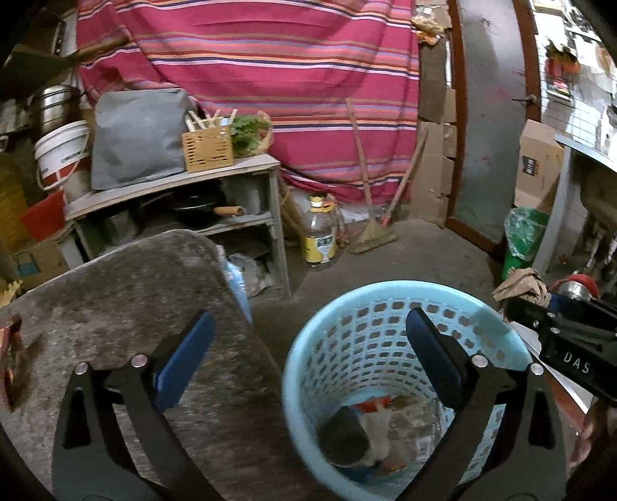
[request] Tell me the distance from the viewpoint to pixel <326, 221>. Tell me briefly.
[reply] I'd say 1072 mm.
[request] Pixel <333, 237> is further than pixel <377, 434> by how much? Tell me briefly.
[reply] It's 857 mm farther away.
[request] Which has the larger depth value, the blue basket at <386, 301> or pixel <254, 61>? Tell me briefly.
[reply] Pixel <254, 61>, by depth.
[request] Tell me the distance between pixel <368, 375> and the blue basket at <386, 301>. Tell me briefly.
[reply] Best guess: 156 mm.
